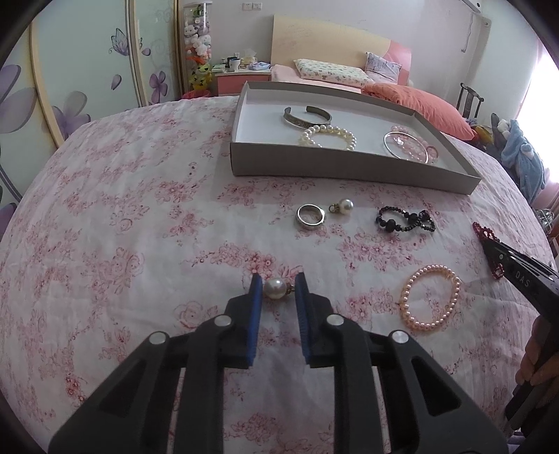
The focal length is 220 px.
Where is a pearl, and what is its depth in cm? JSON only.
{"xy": [276, 286], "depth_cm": 12.1}
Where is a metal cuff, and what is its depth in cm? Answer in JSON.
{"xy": [301, 123], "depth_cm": 24.7}
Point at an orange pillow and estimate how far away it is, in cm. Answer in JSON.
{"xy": [435, 109], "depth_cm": 87.3}
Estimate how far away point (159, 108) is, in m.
0.290
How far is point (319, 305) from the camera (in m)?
0.090
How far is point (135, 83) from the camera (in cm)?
89.8
